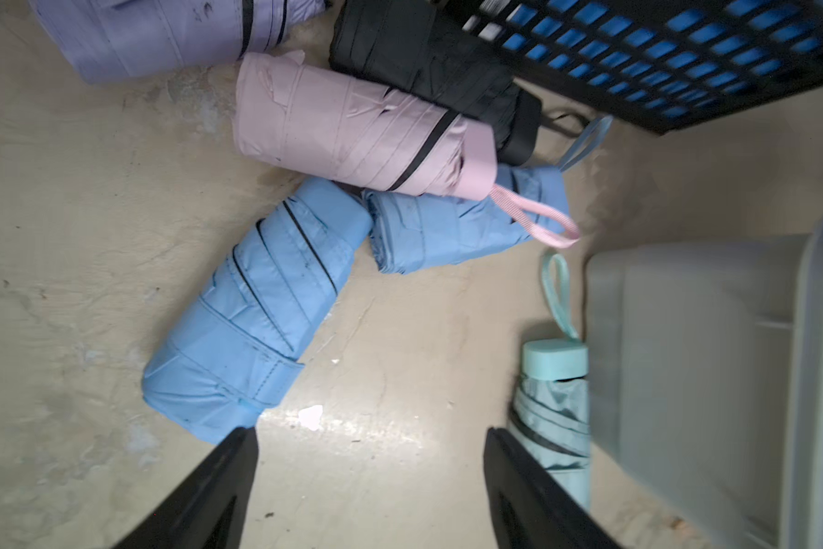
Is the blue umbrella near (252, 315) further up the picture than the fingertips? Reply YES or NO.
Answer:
YES.
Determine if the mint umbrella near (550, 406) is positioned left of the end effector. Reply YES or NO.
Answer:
NO
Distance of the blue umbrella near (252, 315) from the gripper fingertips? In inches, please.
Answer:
Approximately 4.2 in.
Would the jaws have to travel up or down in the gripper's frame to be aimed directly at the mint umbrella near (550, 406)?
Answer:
Move down.
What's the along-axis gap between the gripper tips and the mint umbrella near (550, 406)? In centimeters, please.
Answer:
Roughly 11.5 cm ahead of the tips.
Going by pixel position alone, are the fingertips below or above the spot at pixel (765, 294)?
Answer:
In the picture, the fingertips are below the spot at pixel (765, 294).
